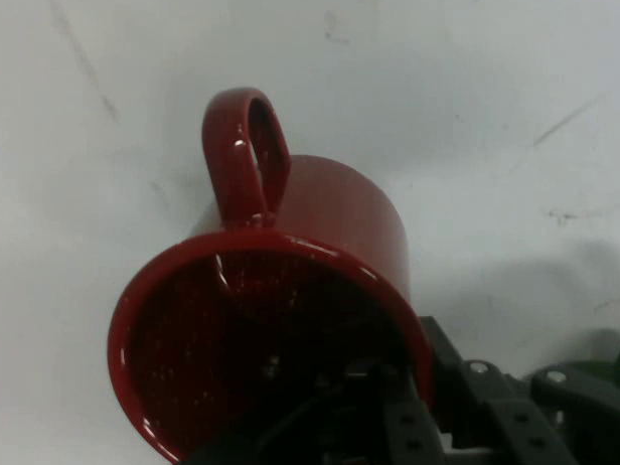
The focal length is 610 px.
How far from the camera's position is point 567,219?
243 millimetres

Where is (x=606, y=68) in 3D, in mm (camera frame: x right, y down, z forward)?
(108, -60, 224)

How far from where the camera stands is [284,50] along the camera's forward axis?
25.2cm

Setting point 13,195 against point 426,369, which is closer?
point 426,369

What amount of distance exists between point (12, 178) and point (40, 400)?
0.128 metres

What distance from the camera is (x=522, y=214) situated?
9.70 inches

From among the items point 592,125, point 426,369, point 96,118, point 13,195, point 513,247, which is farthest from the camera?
point 13,195

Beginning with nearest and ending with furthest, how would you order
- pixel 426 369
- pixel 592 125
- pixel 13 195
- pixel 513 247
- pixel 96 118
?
1. pixel 426 369
2. pixel 592 125
3. pixel 513 247
4. pixel 96 118
5. pixel 13 195

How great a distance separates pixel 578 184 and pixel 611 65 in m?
0.045

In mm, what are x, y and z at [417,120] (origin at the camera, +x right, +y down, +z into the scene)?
(43, -45, 246)

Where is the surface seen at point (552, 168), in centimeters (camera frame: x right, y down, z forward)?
(9.4, -2.5, 23.8)

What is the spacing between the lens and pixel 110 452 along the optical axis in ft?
1.127

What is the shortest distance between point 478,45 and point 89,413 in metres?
0.274

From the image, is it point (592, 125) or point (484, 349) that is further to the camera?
point (484, 349)

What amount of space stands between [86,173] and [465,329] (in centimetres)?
19.1

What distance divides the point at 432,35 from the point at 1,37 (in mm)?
196

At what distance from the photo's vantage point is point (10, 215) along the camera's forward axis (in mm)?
313

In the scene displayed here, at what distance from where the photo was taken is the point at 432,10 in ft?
0.764

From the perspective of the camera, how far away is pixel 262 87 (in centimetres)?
25.9

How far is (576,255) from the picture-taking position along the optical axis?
24.6cm

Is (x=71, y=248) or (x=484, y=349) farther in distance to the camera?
(x=71, y=248)

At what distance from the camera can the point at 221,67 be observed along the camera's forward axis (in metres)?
0.261

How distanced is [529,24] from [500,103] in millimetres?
29
